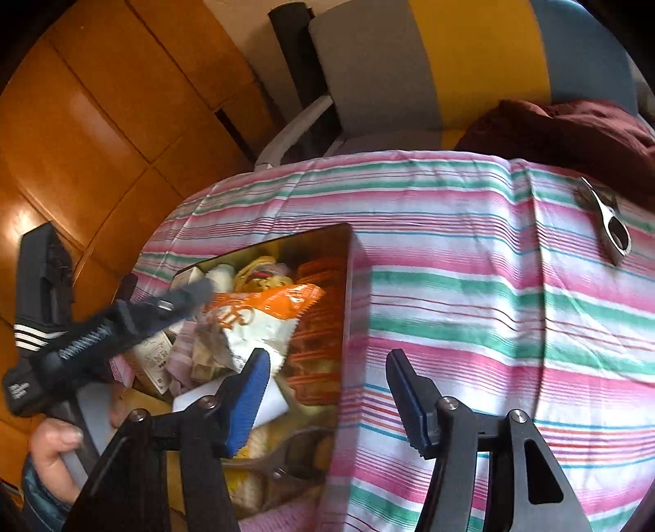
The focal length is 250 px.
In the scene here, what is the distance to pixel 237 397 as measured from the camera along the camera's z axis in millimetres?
77

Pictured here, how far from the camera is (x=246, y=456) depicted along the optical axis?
0.151 metres

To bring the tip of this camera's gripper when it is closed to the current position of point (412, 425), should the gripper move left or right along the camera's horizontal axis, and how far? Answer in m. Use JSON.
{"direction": "right", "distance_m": 0.029}

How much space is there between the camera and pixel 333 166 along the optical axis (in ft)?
1.223

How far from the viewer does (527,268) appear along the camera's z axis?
6.60 inches

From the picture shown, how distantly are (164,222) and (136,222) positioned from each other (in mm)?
198

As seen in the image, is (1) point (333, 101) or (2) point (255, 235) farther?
(1) point (333, 101)

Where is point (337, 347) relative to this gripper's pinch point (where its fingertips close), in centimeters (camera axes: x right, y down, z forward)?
(0.8, 1.1, 4.9)

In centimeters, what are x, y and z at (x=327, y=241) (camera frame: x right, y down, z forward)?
(0.2, -3.6, 22.8)

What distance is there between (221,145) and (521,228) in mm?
1149

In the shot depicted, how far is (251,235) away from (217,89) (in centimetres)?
102.7

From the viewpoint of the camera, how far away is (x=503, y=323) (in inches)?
6.08

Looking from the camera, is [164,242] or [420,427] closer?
[420,427]

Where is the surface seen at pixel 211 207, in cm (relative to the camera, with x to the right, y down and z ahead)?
(-25.9, -17.0, 51.8)

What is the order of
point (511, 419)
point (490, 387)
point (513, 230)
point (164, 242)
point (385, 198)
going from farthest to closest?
1. point (164, 242)
2. point (385, 198)
3. point (513, 230)
4. point (490, 387)
5. point (511, 419)

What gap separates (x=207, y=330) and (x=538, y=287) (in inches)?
10.61

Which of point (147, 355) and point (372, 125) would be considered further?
point (372, 125)

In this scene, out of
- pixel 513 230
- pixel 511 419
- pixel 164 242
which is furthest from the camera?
pixel 164 242

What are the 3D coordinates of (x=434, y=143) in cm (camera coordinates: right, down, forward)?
(32.7, -41.4, 62.2)

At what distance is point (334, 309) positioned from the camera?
195 millimetres

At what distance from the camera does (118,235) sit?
0.665 meters

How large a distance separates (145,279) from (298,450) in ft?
1.864

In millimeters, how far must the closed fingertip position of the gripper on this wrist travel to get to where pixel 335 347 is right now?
52

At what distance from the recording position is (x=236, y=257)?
28.1cm

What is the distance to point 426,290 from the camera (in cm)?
19.8

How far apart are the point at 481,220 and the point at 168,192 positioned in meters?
1.012

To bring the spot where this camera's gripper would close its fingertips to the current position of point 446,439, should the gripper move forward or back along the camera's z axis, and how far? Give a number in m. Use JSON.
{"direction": "back", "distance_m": 0.072}
